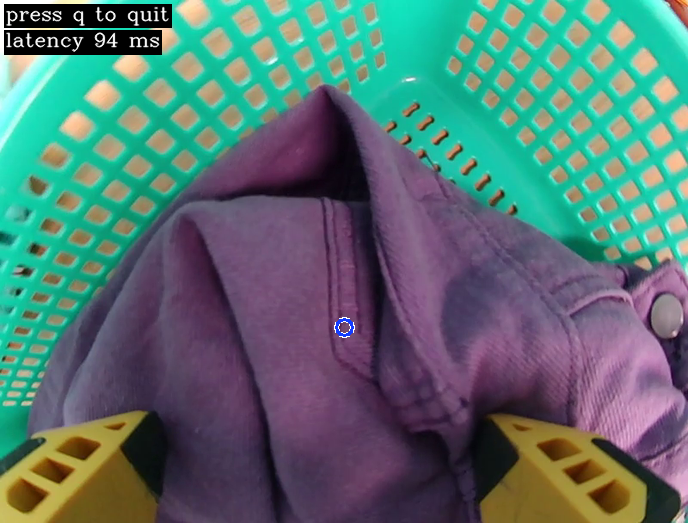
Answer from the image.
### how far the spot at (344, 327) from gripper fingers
roughly 1.3 inches

